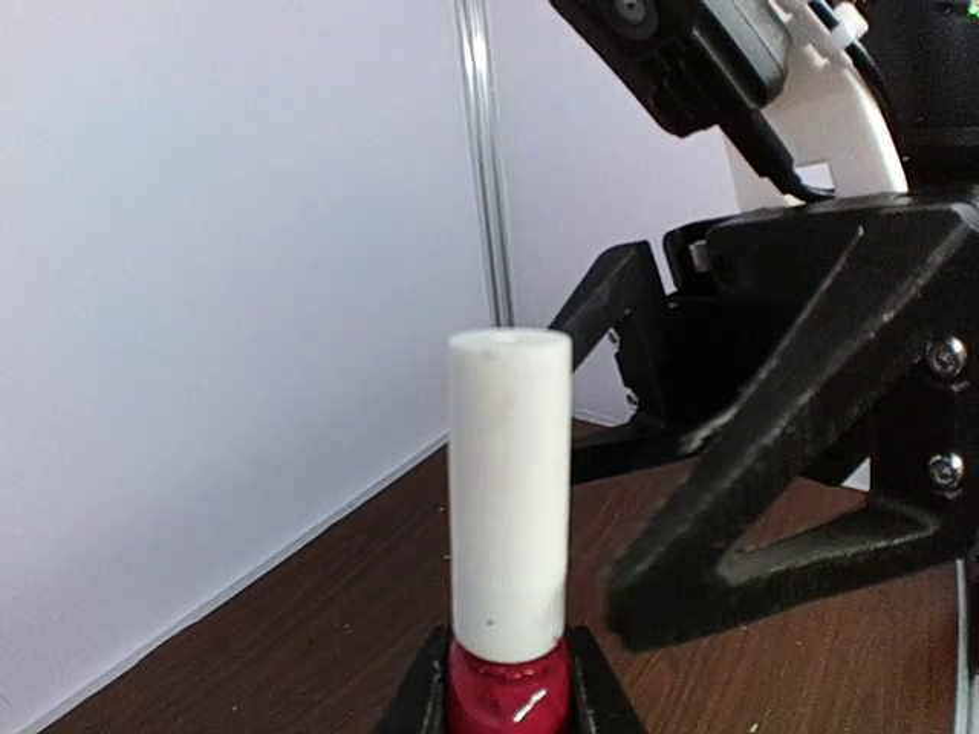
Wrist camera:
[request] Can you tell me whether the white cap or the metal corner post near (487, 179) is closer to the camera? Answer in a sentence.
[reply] That's the white cap.
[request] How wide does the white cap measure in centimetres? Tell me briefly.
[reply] 1.5 centimetres
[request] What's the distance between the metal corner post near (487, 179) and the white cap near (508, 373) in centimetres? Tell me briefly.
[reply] Best guess: 77.6 centimetres.
